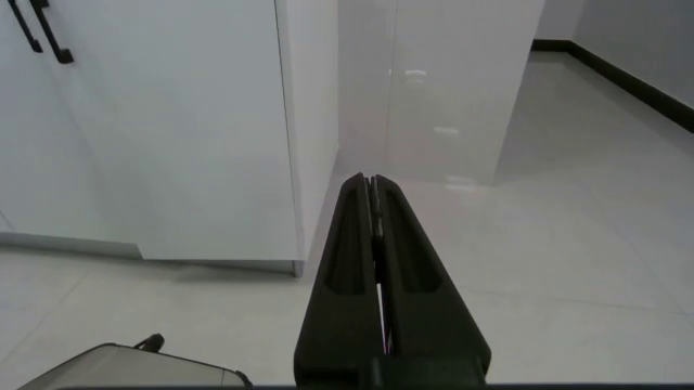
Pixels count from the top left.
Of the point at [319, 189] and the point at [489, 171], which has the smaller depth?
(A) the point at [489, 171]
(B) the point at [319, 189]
(B) the point at [319, 189]
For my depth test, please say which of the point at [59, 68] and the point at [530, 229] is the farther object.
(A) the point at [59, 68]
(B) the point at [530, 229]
(B) the point at [530, 229]
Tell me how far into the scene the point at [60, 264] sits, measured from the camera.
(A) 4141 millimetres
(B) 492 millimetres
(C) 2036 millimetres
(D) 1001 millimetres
(D) 1001 millimetres
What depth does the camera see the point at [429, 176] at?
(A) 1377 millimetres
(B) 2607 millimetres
(A) 1377 millimetres
